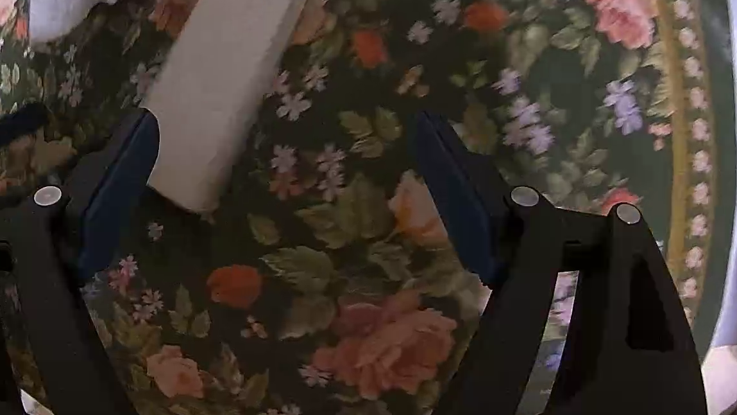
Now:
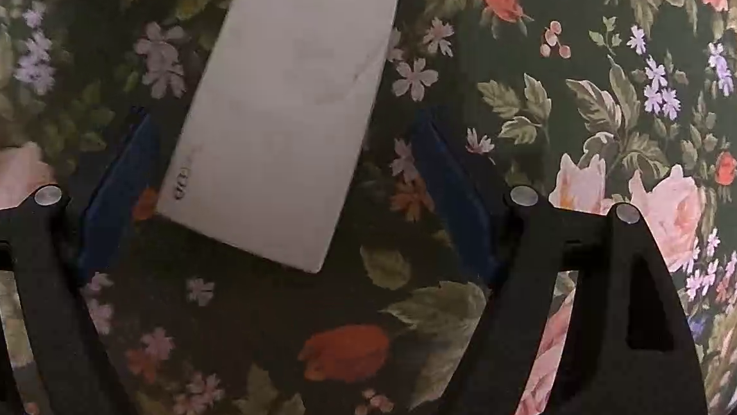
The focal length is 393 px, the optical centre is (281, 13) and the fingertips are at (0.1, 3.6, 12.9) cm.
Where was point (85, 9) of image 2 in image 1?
[100, 52]
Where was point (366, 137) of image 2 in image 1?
[251, 143]
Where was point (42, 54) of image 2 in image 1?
[74, 80]
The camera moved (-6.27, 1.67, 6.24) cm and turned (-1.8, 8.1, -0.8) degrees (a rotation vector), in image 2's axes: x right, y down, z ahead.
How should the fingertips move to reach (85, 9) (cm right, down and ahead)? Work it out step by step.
In image 1: (100, 52)
Lens distortion: too large to triangulate
Depth by eye: about 14.3 cm
Right of the camera: about -7.8 cm
Down from the camera: about -0.1 cm
Offset = (right, down, depth) - fingertips = (-7.8, -0.1, 14.3) - (0.1, 3.6, 12.9) = (-7.9, -3.7, 1.4) cm
Is that point where the fingertips would close? no
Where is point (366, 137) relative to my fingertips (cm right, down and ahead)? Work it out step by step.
In image 1: (251, 143)
Lens distortion: small
With the camera's turn undone = (251, 143) rotated by (1.8, -8.1, 0.8) degrees = (193, 131)
Parallax in x = 193 - 366 = -173 px
Pixels from centre = 193 - 281 = -88 px
Depth = (focal length * move right - pixels from centre * move ahead) / parallax = (393 * (-6.27) - (-88) * 6.24) / (-173) = (-2464.11 - (-549.12)) / (-173) = -1914.99 / (-173) = 11.1 cm
Right of the camera: about 2.5 cm
Down from the camera: about 3.6 cm
Offset = (right, down, depth) - fingertips = (2.5, 3.6, 11.1) - (0.1, 3.6, 12.9) = (2.4, 0.0, -1.8) cm
Is that point where the fingertips would close? maybe
